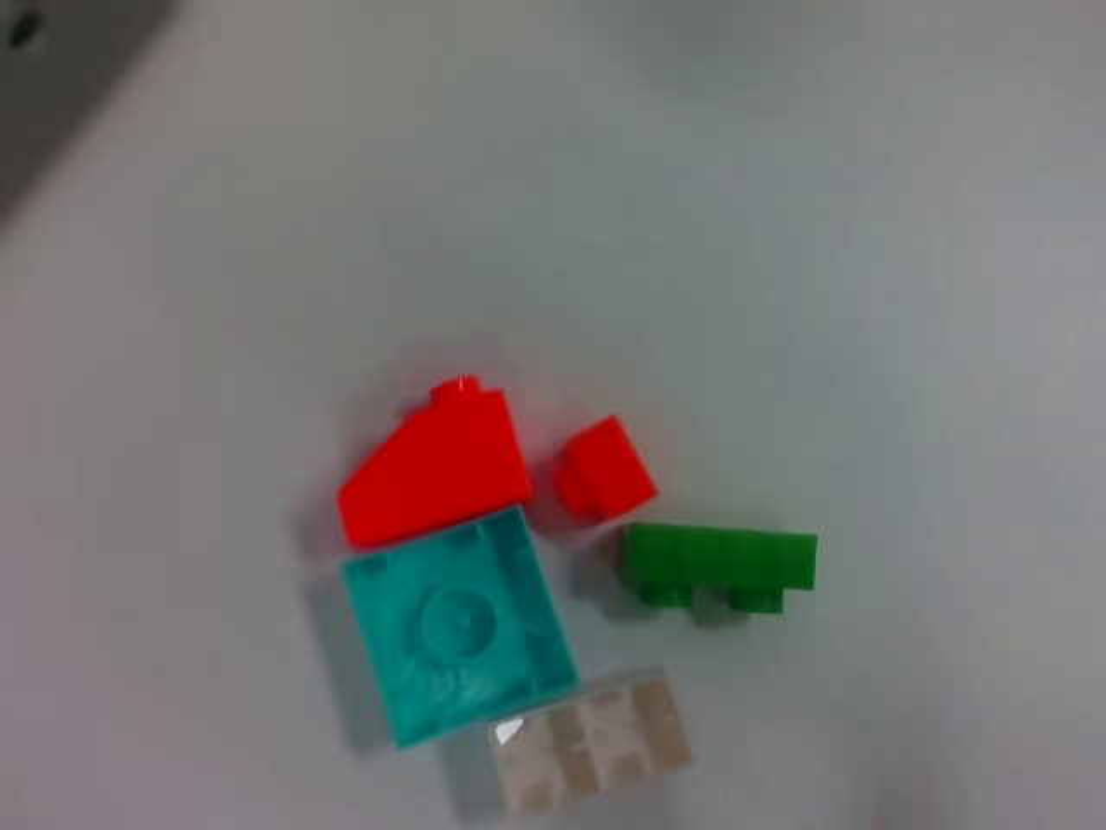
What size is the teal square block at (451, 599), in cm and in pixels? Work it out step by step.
True size ~ 3.2 cm
Edges: (430, 534), (489, 717)
Size in the image = sqrt((489 - 430)**2 + (717 - 534)**2) = 192 px
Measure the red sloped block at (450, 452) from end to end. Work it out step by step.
True size ~ 3.0 cm
Edges: (342, 486), (514, 433)
Size in the image = sqrt((514 - 342)**2 + (486 - 433)**2) = 180 px
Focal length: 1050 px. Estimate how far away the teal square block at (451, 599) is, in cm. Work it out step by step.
Depth = focal length * true size / size in the image = 1050 * 3.2 / 192 = 17.5 cm
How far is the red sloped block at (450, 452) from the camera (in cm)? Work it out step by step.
Depth = focal length * true size / size in the image = 1050 * 3.0 / 180 = 17.5 cm
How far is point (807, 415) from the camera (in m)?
0.195
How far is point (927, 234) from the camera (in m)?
0.201
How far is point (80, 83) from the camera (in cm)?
17.5
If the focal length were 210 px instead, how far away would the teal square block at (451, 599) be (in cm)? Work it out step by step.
Depth = focal length * true size / size in the image = 210 * 3.2 / 192 = 3.5 cm
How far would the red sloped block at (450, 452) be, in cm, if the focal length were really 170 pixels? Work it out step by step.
Depth = focal length * true size / size in the image = 170 * 3.0 / 180 = 2.8 cm
